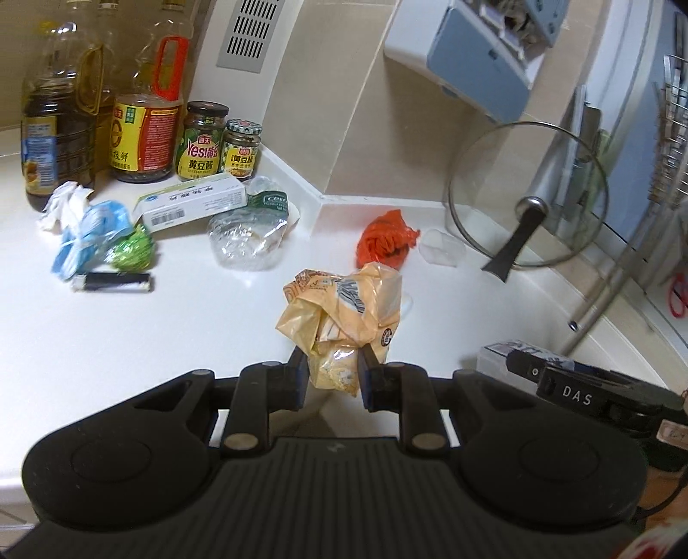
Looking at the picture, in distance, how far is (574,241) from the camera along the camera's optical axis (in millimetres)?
567

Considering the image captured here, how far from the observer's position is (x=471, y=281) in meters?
0.52

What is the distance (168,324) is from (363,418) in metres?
0.18

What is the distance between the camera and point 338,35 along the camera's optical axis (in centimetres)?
35.9

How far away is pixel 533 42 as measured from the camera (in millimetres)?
365

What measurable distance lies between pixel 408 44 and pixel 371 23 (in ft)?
0.25

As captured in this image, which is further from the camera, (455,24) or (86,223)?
(455,24)

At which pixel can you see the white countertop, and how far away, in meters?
(128, 336), 0.220 meters

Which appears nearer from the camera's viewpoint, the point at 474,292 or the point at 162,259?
the point at 162,259

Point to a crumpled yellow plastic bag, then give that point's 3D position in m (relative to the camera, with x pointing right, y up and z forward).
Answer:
[344, 318], at (0.004, -0.021, 0.141)

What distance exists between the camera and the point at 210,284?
30.2 cm

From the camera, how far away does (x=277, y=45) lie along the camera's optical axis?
443 mm

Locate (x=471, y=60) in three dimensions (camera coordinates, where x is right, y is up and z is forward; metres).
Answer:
(0.165, 0.255, 0.300)

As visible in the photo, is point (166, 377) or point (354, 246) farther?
point (354, 246)

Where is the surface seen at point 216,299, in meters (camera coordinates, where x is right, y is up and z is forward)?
(-0.113, -0.026, 0.292)

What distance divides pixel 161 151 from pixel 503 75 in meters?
0.51

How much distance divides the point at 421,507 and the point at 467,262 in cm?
58.2

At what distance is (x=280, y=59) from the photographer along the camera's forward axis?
464mm

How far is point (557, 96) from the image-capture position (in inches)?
20.03
